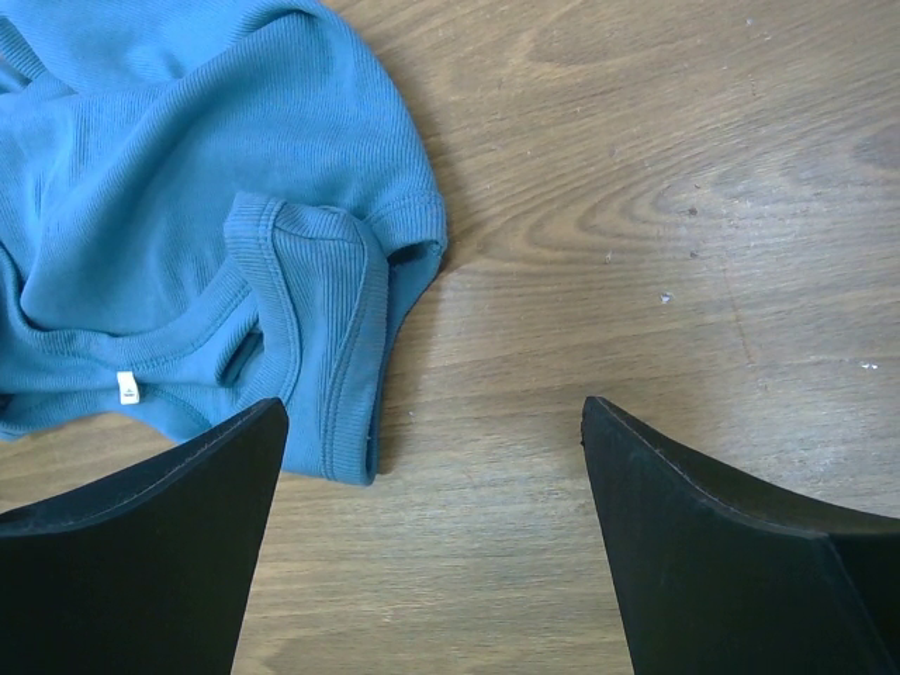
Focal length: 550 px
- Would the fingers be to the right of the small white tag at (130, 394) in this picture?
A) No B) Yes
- B) Yes
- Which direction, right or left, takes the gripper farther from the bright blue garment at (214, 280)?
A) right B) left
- A) right
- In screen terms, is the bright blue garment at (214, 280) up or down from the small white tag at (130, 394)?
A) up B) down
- A) up
